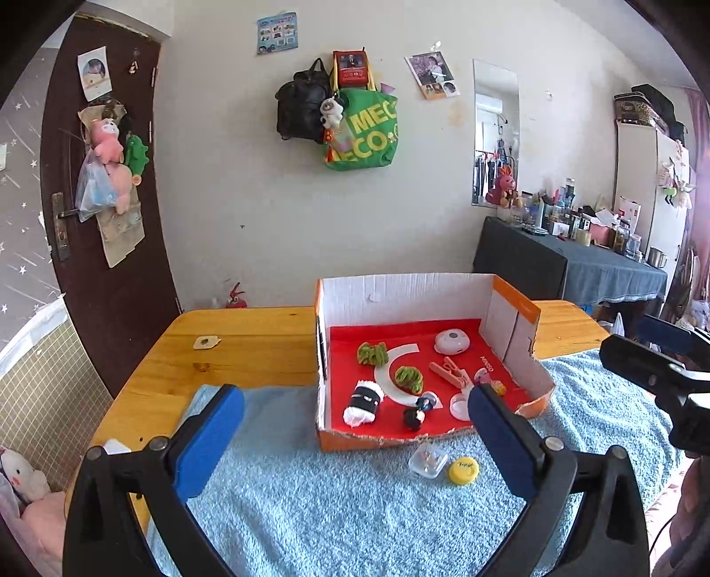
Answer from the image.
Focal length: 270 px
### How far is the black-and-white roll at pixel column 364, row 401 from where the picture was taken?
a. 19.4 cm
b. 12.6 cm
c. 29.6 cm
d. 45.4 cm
c.

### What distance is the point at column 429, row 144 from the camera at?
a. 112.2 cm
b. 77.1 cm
a.

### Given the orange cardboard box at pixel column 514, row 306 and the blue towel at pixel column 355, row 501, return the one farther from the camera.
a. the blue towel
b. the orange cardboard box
b.

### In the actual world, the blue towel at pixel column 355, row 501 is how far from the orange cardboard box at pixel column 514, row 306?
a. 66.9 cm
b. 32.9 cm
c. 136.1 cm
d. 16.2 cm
b.

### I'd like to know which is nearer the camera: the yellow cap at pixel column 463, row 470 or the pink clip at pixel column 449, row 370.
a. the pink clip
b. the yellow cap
b.

